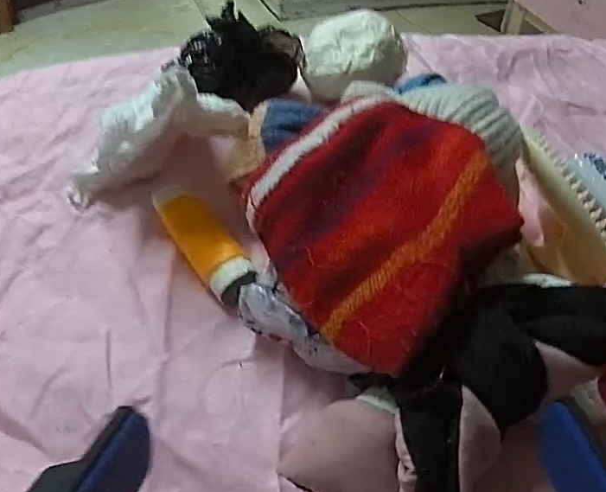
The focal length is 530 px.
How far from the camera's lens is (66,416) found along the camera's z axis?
0.500 feet

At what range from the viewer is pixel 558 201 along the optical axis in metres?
0.17

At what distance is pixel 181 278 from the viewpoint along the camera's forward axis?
0.630 ft

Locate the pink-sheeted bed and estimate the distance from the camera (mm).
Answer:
[12, 303], 182 mm

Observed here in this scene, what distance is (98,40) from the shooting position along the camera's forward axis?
189.3cm

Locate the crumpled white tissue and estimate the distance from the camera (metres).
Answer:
[150,138], 0.193 metres

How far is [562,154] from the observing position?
0.25m

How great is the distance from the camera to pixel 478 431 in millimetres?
117

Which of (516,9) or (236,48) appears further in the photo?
(516,9)

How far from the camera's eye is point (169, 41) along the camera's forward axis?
73.48 inches

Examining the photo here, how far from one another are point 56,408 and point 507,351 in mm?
137

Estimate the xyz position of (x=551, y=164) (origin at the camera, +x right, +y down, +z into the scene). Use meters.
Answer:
(0.088, -0.030, 0.173)

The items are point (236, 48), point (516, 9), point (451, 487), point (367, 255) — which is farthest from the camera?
point (516, 9)

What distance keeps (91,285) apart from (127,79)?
0.474 ft

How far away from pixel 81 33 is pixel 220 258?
2.17 metres

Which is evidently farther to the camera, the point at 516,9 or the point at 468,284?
the point at 516,9

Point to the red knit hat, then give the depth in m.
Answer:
(384, 233), 0.136 m

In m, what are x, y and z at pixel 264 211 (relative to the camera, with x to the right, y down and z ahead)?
(-0.011, -0.010, 0.154)

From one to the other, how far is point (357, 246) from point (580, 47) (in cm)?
30.0

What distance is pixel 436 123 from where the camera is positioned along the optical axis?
154 mm
